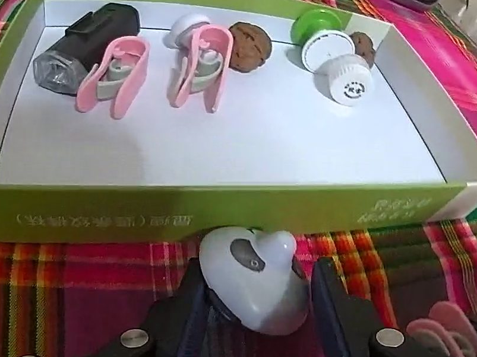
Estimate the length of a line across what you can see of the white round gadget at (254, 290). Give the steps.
Actual size ≈ 3.2 cm
Opposite edges: (254, 230), (254, 331)
Size in the image = 331 - 230 = 101 px
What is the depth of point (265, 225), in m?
0.14
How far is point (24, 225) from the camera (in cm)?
10.1
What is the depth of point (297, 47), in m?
0.24
